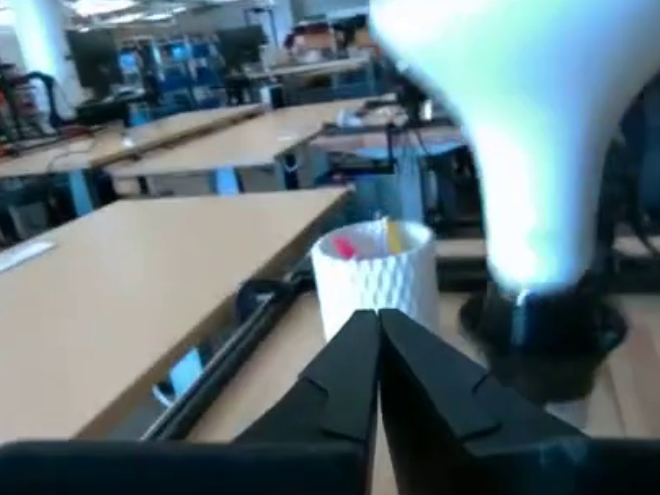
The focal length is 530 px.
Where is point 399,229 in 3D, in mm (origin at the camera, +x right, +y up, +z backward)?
(73, 19, -558)

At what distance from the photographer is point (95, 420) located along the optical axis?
0.56 meters

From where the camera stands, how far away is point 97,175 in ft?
7.97

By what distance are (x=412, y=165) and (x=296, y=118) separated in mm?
1053

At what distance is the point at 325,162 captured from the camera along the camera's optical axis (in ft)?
7.79

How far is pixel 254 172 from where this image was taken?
83.64 inches

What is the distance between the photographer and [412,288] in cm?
48.8

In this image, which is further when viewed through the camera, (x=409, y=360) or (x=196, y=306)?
(x=196, y=306)

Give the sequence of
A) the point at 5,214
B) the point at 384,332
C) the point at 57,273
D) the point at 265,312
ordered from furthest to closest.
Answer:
the point at 5,214, the point at 57,273, the point at 265,312, the point at 384,332

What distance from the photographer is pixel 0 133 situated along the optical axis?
336.9cm

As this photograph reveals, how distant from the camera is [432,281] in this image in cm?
50.8

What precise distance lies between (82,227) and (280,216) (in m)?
0.55

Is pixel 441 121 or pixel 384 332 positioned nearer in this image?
pixel 384 332

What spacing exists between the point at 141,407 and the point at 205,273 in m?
0.33

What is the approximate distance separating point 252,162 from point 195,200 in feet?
1.98

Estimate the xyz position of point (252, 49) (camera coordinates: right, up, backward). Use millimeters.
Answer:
(-745, 1899, -5054)

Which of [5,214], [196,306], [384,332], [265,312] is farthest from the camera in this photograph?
[5,214]

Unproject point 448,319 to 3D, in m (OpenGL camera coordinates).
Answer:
(0.134, -0.081, -0.600)

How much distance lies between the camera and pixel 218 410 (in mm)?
507

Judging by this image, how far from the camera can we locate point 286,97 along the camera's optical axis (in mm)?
3948

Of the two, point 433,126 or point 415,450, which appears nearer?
point 415,450

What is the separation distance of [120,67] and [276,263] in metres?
4.26

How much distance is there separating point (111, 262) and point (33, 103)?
3207 mm
